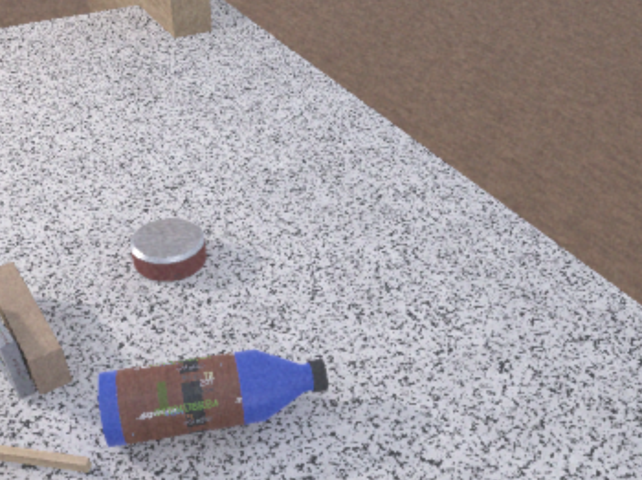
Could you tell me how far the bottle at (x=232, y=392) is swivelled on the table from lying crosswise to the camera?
roughly 14°

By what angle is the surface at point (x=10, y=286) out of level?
roughly 0°

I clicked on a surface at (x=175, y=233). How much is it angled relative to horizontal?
roughly 0°

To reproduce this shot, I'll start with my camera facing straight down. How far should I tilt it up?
roughly 54°

